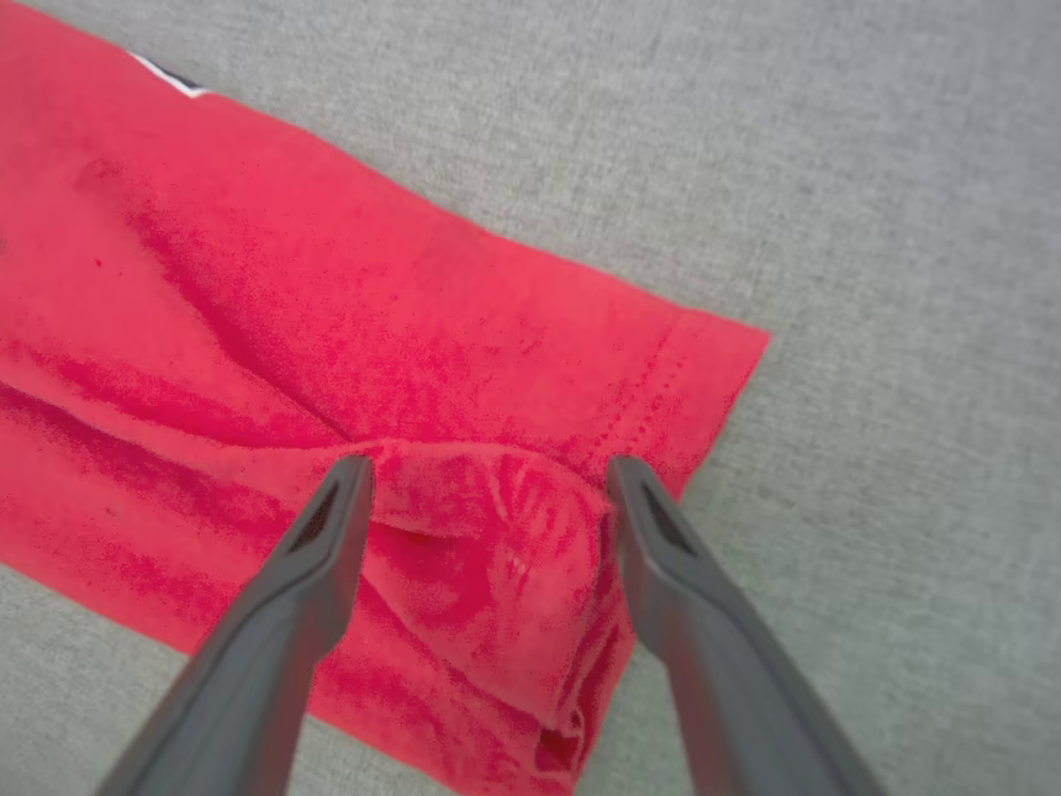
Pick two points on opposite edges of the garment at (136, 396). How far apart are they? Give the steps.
True size: about 13.6 cm
Endpoints: (53, 587), (261, 115)
Size in pixels = sqrt((261 - 53)^2 + (587 - 115)^2) = 516 px
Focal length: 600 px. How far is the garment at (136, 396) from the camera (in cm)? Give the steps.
Distance = focal length * true size / size in pixels = 600 * 13.6 / 516 = 15.8 cm
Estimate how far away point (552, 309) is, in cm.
13.7
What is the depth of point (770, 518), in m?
0.130
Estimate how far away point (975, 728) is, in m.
0.120
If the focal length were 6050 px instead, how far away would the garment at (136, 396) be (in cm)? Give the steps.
Distance = focal length * true size / size in pixels = 6050 * 13.6 / 516 = 159.5 cm
